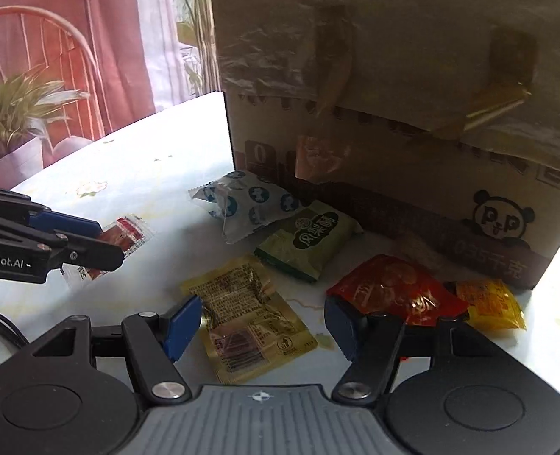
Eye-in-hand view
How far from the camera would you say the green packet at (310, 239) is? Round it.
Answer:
About 22 cm.
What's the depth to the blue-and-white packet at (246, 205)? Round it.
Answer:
The blue-and-white packet at (246, 205) sits about 24 cm away.
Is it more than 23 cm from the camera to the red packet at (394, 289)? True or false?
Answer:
False
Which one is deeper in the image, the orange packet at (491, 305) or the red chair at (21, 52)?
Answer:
The red chair is the farther one.
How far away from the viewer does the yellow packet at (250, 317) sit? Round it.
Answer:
Depth: 18 cm.
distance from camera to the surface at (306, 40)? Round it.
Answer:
The depth is 18 cm.
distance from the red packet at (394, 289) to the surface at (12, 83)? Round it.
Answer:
Straight line: 58 cm.
